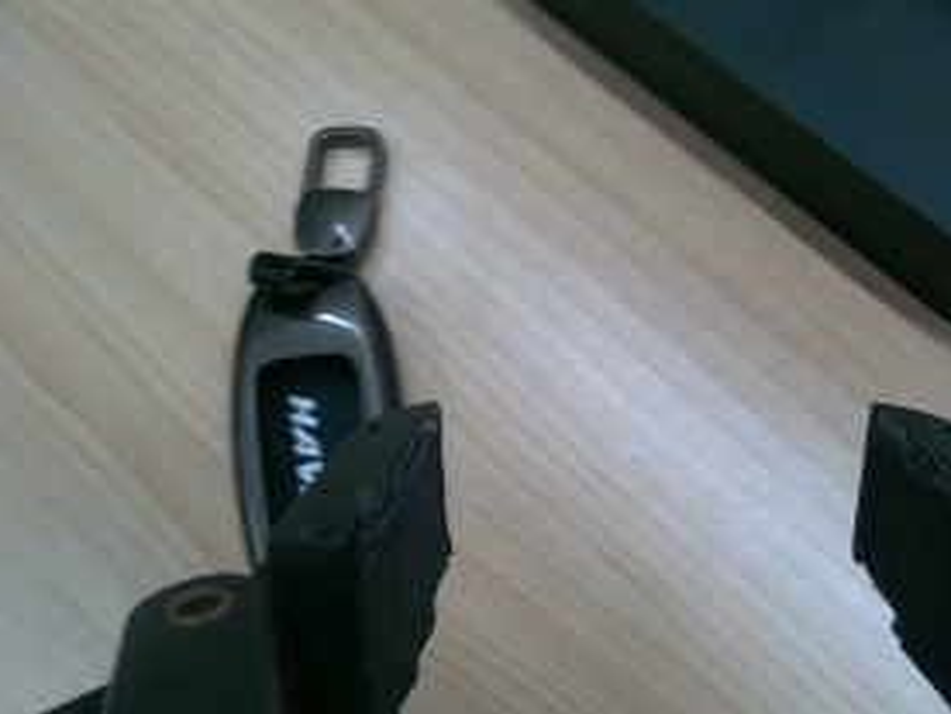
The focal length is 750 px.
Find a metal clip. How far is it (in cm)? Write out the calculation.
Location: (332, 215)
Edge pixels: (304, 186), (376, 199)
Size in pixels = √((376 − 304)² + (199 − 186)²) = 73 px
Physical size ≈ 2.1 cm
Distance = focal length × physical size / size in pixels = 750 × 2.1 / 73 = 21.6 cm
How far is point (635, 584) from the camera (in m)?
0.187
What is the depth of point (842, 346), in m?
0.205
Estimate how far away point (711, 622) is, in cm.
18.5
